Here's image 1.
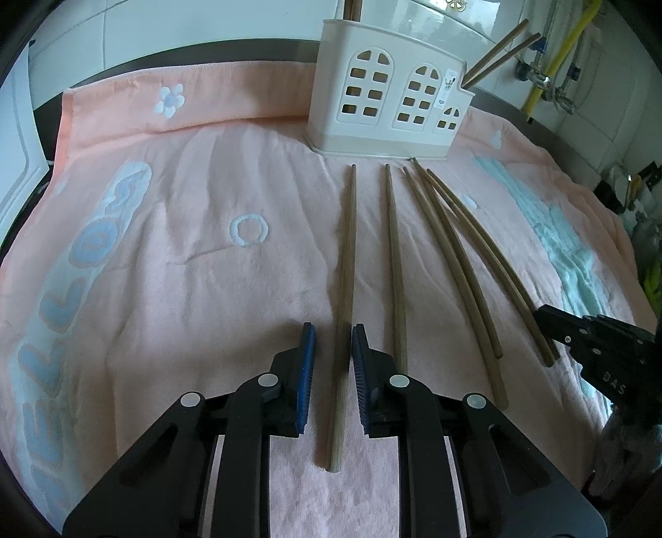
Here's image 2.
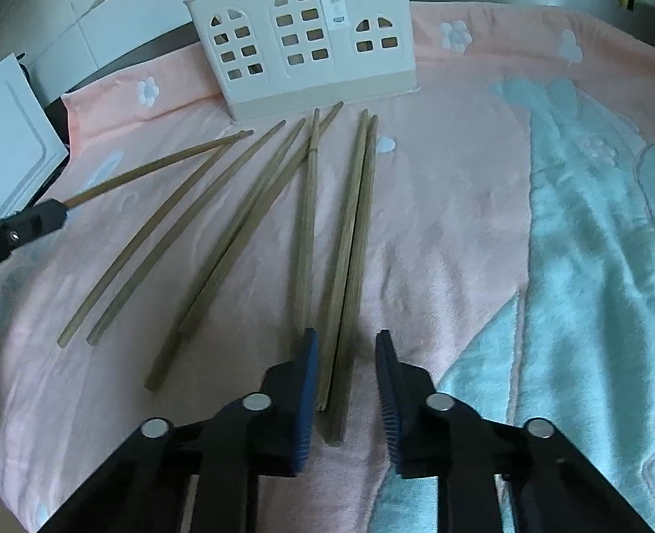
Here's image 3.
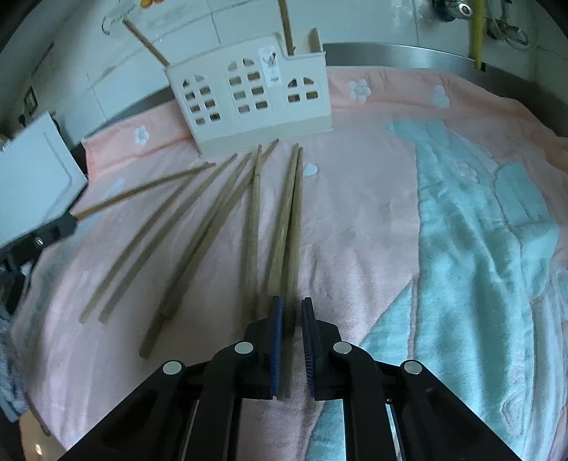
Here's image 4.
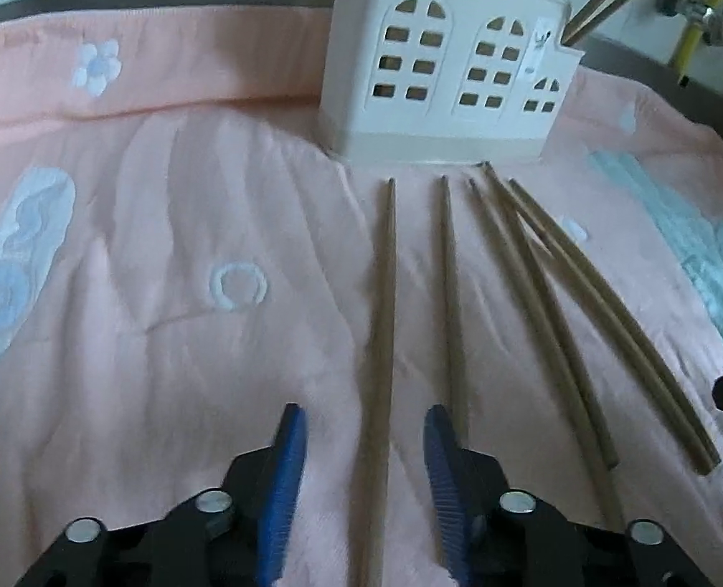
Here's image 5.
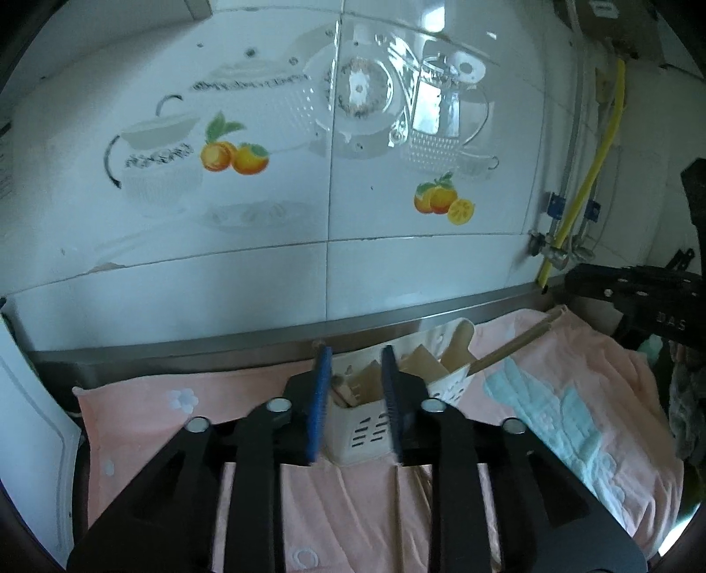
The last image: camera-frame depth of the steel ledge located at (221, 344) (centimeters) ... 29.5
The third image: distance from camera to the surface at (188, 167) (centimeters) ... 29.1
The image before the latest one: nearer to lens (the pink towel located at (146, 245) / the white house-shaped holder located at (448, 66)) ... pink towel
